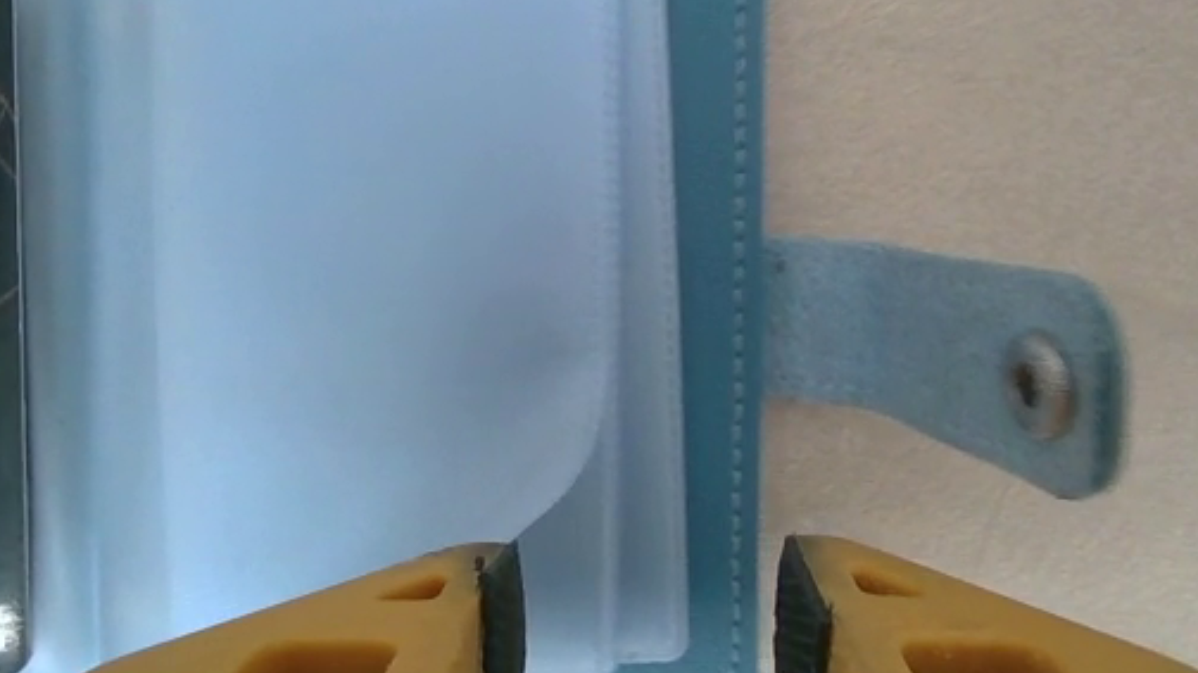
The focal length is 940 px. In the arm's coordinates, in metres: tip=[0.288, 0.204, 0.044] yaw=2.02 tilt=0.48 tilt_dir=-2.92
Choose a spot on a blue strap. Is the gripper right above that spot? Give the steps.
Blue strap: pixel (963, 362)
Going straight down, the gripper lands at: (629, 509)
Offset right in the image ≈ 0.035 m
Offset up in the image ≈ 0.021 m
Image right, in the arm's axes = (cos(yaw), sin(yaw)) = (cos(2.02), sin(2.02)) = (-0.434, 0.901)
Image up, in the arm's axes = (-sin(yaw), cos(yaw)) = (-0.901, -0.434)
Move = offset right × image right + offset up × image up = 0.035 × (-0.434, 0.901) + 0.021 × (-0.901, -0.434) = (-0.034, 0.022) m
New position = tip + move = (0.288, 0.204) + (-0.034, 0.022) = (0.254, 0.226) m
Distance to move = √((-0.034)² + 0.022²) = 0.040 m
Lined up (within 0.02 m)? 0.040 ≥ 0.02, so no
